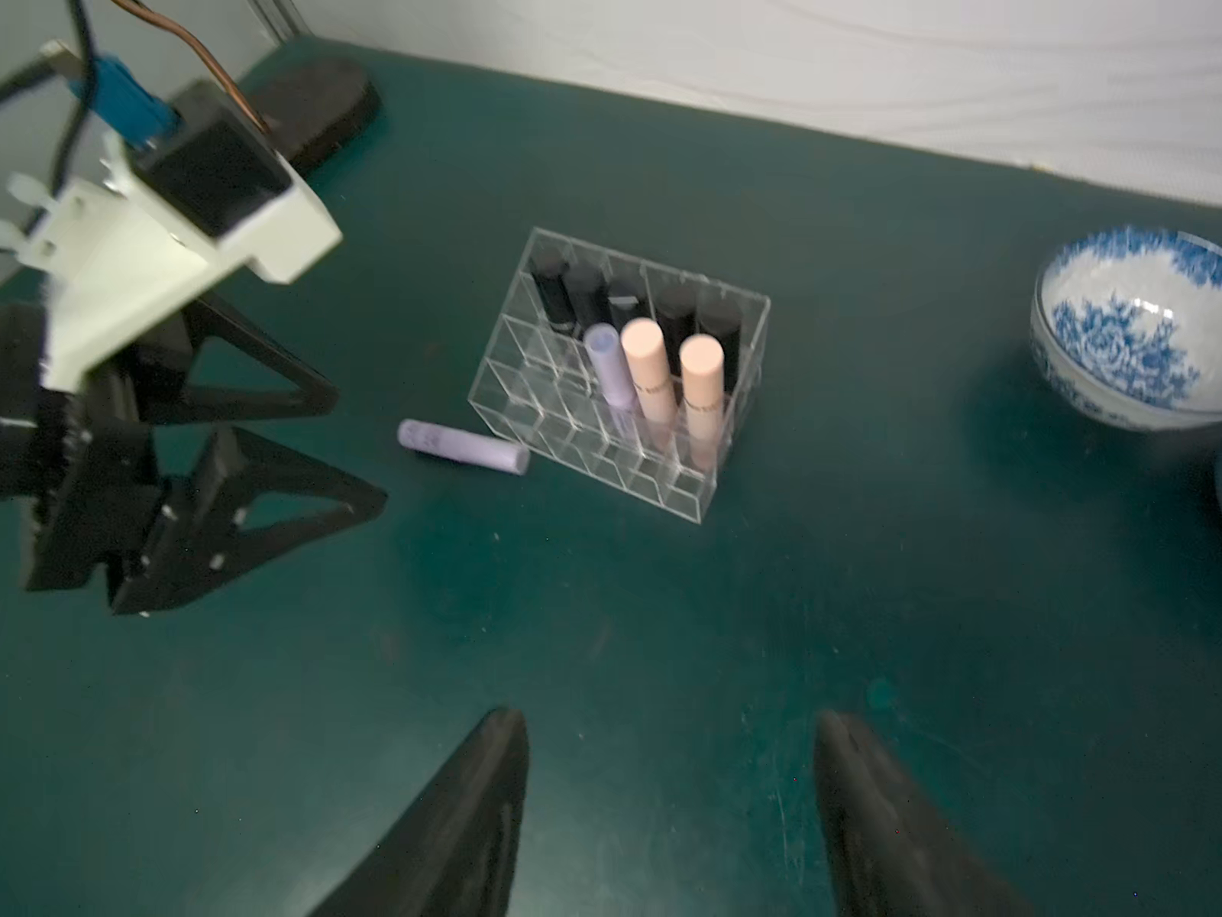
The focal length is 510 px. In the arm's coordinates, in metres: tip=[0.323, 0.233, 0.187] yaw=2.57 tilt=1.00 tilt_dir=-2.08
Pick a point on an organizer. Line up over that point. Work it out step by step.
Organizer: pixel (695, 495)
Spot straight below the gripper: (694, 761)
Offset right in the image ≈ 0.005 m
Offset up in the image ≈ 0.124 m
Image right, in the arm's axes = (cos(yaw), sin(yaw)) = (cos(2.57), sin(2.57)) = (-0.841, 0.541)
Image up, in the arm's axes = (-sin(yaw), cos(yaw)) = (-0.541, -0.841)
Move = offset right × image right + offset up × image up = 0.005 × (-0.841, 0.541) + 0.124 × (-0.541, -0.841) = (-0.071, -0.102) m
Goal = tip + move = (0.323, 0.233) + (-0.071, -0.102) = (0.252, 0.131) m
Length of the move = √((-0.071)² + (-0.102)²) = 0.124 m
Lined up before the move (within 0.02 m)? 0.124 ≥ 0.02, so no
